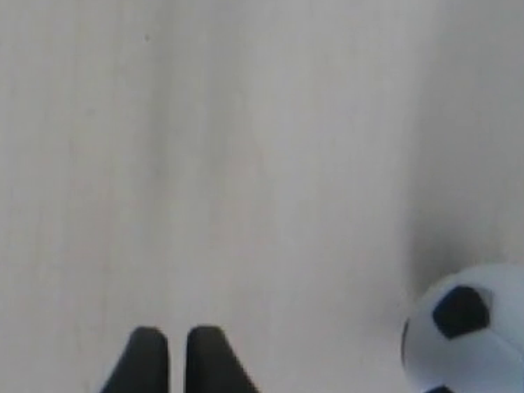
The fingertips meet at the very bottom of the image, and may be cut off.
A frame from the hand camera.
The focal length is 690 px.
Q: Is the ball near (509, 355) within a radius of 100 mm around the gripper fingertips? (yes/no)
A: yes
